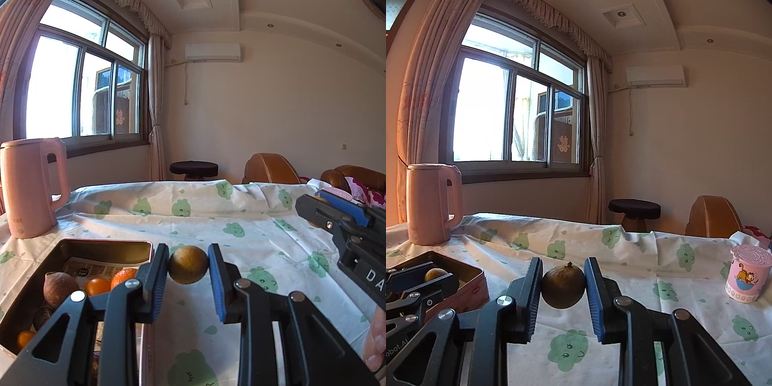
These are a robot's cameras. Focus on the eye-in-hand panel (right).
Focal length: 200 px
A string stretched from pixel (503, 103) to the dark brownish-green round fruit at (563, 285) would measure one hundred seventy-three centimetres.
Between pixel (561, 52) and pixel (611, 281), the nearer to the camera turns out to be pixel (611, 281).
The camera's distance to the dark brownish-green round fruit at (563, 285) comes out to ten centimetres.
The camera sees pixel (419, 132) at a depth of seventy-seven centimetres.
